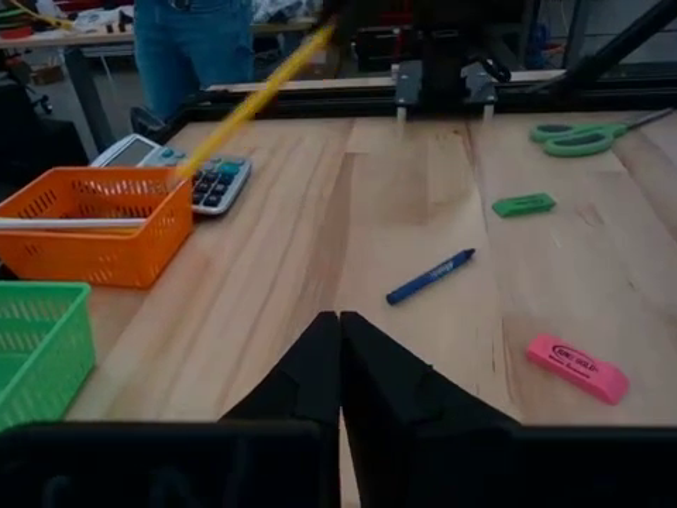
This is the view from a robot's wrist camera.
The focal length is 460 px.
Taking x as the pixel column, increasing rightward, which object would argmin over x return: the calculator or the pink eraser?
Answer: The calculator
If x increases rightward in the image, is the image x of the pink eraser minus the image x of the blue crayon negative or positive?
Answer: Positive
To push the calculator away from the blue crayon, should I put my hand on the right or left side of the calculator, as seen from the camera?
Answer: Right
Suppose both were swapped for identical balls at the same spots. Which ball would appear tinier, the calculator or the pink eraser?
Answer: The calculator
If the two objects were slid sideways until they lined up along the camera's line of sight, which would be blocked from view, the calculator or the pink eraser?
Answer: The calculator
To remove the part of the orange bin @ column 76, row 192 from the shot by discarding one half, left or right, which half goes?
Answer: Left
